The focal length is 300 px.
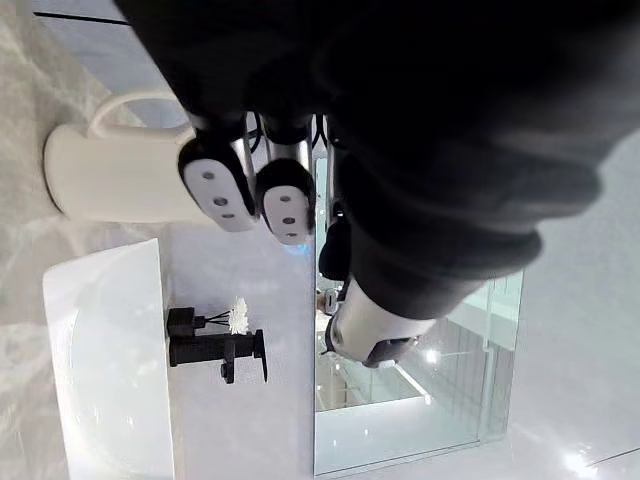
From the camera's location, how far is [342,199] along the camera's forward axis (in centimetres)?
6.9

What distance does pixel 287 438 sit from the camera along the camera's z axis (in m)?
0.704

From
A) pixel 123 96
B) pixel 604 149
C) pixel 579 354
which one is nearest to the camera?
pixel 604 149

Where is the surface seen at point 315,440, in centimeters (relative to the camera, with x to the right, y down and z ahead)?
(-2.8, 45.7, 73.3)

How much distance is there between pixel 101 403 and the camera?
1.421 feet

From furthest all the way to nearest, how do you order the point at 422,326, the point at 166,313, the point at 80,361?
the point at 166,313 > the point at 80,361 > the point at 422,326

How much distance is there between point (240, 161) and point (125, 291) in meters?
0.442

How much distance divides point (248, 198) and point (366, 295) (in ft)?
0.170

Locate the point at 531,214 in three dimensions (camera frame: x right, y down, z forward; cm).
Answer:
(3.4, -0.6, 5.1)

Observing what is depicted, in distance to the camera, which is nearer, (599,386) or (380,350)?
(380,350)

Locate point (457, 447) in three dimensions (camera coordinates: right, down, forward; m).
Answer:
(0.381, 0.579, 0.894)

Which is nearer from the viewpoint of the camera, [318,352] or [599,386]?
[318,352]

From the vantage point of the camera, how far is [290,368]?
689mm

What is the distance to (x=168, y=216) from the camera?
235 millimetres

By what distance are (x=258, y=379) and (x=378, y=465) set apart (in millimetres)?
433

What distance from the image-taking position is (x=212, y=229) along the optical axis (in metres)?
0.615

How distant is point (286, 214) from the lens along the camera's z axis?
0.335 feet

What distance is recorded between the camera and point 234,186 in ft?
0.309

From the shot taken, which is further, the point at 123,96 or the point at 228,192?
the point at 123,96

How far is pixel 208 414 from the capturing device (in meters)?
0.636

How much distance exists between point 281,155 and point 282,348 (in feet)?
2.086

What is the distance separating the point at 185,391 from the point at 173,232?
0.320 meters

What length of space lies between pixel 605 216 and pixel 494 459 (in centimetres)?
81.5
